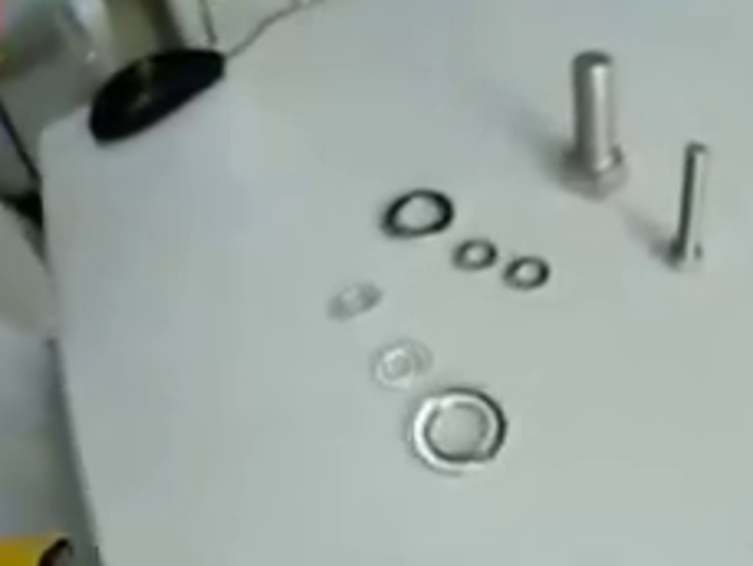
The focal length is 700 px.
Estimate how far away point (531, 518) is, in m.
0.21
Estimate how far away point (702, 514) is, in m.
0.20
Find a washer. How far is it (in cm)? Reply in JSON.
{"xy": [458, 429], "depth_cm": 24.5}
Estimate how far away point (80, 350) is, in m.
0.32
